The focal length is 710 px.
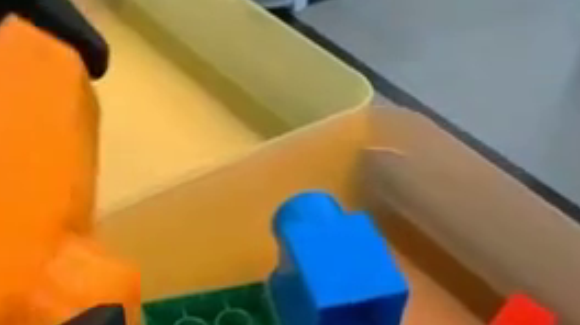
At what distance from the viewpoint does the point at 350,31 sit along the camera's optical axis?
2.325m

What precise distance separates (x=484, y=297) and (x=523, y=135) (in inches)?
67.97

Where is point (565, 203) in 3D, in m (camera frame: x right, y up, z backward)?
(0.673, -0.100, -1.696)

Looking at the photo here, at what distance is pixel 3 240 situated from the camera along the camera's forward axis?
0.463ft

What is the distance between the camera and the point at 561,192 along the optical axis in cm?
172.8

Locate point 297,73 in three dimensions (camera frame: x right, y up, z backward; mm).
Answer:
(4, 42, -344)

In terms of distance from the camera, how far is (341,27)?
233.6 centimetres

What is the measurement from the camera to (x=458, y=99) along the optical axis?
2041 mm

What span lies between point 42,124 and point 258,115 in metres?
0.239

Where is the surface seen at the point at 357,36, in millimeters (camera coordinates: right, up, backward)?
(218, 400, -2301)

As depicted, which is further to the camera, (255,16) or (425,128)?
(255,16)

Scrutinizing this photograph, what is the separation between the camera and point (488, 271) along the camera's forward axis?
0.286 m

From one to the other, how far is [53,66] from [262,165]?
13.2 cm

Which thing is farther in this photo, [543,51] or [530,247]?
[543,51]

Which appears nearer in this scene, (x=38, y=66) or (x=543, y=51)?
(x=38, y=66)

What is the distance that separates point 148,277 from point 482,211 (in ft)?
0.432

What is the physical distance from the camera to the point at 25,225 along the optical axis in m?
0.142

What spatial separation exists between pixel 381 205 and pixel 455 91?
1.825 meters

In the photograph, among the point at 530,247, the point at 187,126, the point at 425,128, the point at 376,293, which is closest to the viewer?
the point at 376,293

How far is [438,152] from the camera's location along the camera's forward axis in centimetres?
28.8

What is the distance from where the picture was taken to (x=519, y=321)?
0.254 meters

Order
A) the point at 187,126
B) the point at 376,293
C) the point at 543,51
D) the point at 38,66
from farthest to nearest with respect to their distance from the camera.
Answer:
the point at 543,51 → the point at 187,126 → the point at 376,293 → the point at 38,66

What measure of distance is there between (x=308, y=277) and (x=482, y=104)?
189.4cm
